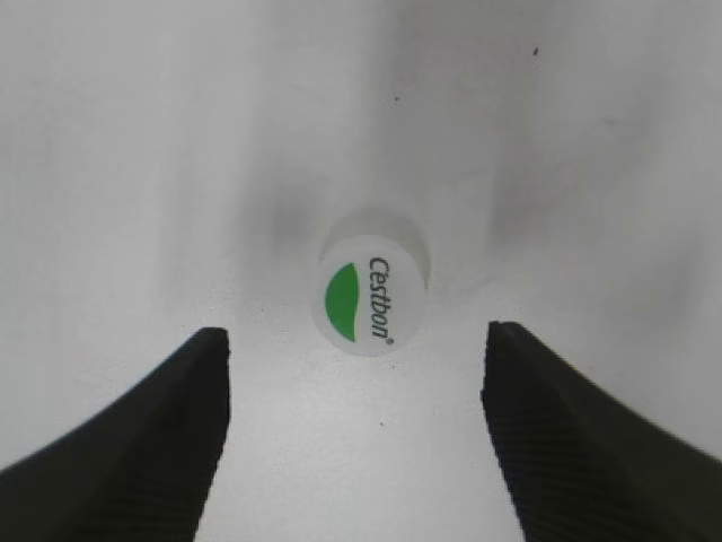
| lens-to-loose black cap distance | Can't see any loose black cap. |
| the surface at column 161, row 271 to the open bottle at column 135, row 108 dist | No open bottle in view. |
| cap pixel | column 370, row 294 |
